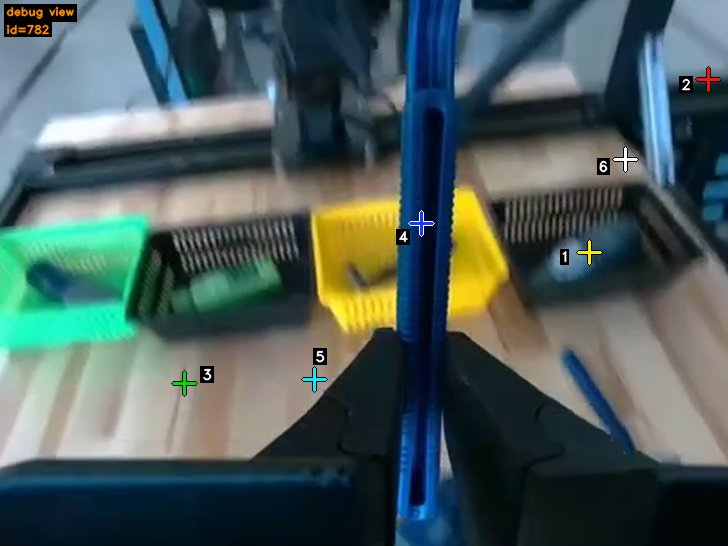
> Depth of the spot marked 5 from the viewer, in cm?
about 42.2 cm
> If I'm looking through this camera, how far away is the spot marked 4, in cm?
about 8.9 cm
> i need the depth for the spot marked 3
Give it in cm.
about 42.9 cm
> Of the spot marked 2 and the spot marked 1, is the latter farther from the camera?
no
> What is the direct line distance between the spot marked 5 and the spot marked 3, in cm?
about 10.9 cm
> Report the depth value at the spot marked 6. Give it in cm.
about 59.0 cm
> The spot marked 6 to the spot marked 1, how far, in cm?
about 22.0 cm
